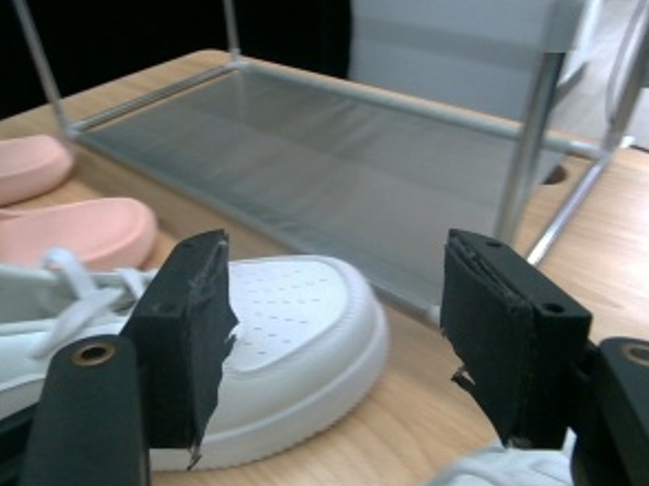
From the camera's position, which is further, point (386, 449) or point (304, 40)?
point (304, 40)

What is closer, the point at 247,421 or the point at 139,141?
the point at 247,421

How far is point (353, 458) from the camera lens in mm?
231

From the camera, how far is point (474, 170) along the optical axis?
0.425 m

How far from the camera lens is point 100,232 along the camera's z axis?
0.328 m

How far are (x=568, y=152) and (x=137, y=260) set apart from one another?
38.4cm

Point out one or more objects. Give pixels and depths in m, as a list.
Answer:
- grey metal-framed shoe rack (348, 163): 0.439 m

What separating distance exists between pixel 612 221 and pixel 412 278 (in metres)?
0.168

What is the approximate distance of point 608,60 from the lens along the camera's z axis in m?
2.310

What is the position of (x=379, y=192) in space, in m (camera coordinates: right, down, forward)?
(0.045, -0.042, 0.402)

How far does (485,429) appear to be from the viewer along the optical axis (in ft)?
0.793

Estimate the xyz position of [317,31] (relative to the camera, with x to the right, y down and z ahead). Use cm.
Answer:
(-2.2, -65.3, 147.0)

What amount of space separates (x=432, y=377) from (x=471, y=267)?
0.191 metres

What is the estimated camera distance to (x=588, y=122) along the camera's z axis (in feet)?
5.995

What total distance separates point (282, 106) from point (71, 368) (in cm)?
51.4

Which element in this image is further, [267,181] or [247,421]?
[267,181]

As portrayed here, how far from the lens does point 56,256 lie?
0.194m

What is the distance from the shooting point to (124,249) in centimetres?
31.9
